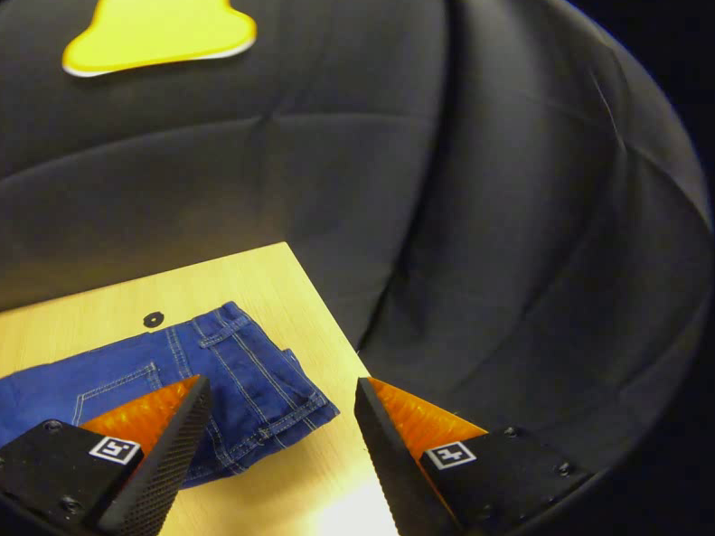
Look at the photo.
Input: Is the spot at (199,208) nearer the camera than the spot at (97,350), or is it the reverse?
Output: The spot at (97,350) is the nearer one.
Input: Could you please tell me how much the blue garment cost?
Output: I'm sorry, but the photo doesn't show what the garment cost.
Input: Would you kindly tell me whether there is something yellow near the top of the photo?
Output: Yes, there is a yellow shape near the top left.
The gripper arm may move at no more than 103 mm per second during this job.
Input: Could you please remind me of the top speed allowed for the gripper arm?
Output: The top speed allowed is 103 mm per second.
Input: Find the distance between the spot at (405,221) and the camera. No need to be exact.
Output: Maybe 45 cm.
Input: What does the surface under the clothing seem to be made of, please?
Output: It seems to be made of light-coloured wood or a wood-look laminate.
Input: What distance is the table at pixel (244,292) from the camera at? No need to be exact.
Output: 31 cm.
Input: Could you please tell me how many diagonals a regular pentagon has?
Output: A regular pentagon has five diagonals.
